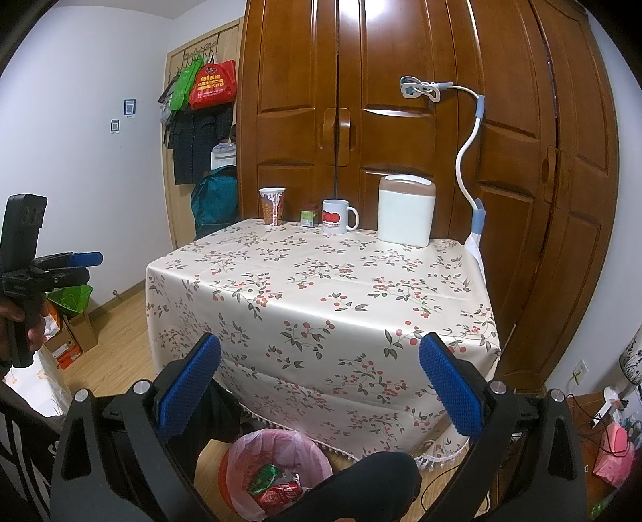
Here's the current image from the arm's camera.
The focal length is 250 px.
- Verify: the spot at pixel <156, 97> has smaller depth from the camera than the pink-lined trash bin seen at <277, 470>.
- No.
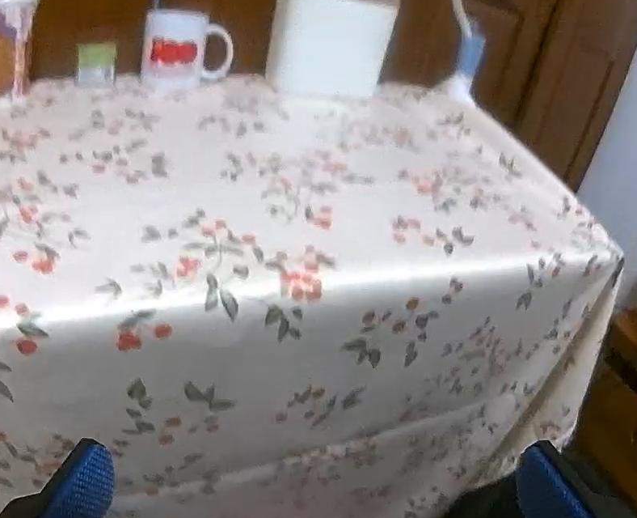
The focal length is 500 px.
- Verify: the paper cup seen at <2, 42> has smaller depth from the camera than the white container seen at <333, 25>.
- Yes.
